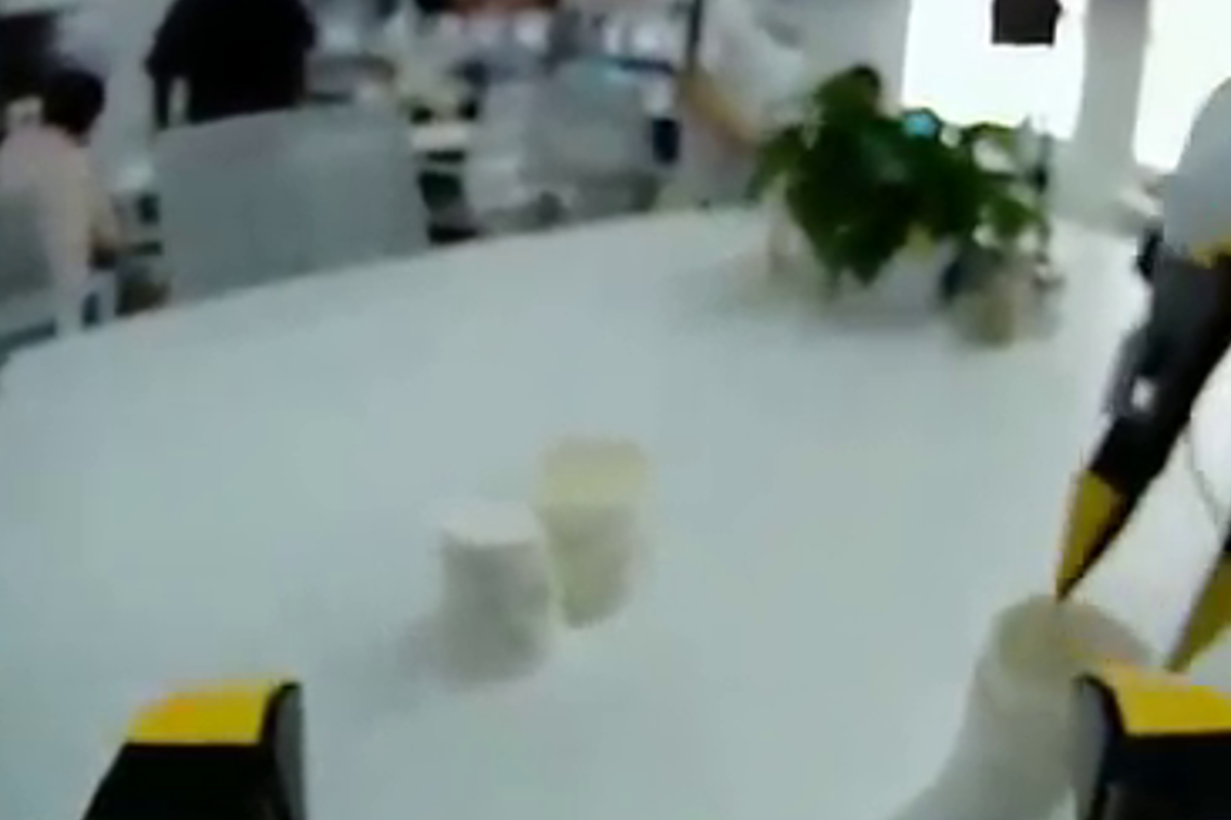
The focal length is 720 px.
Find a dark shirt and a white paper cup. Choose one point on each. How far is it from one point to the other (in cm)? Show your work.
Dark shirt: at (237, 35), depth ≈ 177.0 cm
White paper cup: at (593, 478), depth ≈ 38.1 cm
Difference in the image plane ≈ 176.2 cm
Depth difference = 177.0 - 38.1 = 138.9 cm
Total distance = sqrt(difference in the image plane^2 + depth difference^2) = sqrt(176.2^2 + 138.9^2) = 224.4 cm
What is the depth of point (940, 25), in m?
5.27
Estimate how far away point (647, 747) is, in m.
0.31
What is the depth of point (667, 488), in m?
0.53
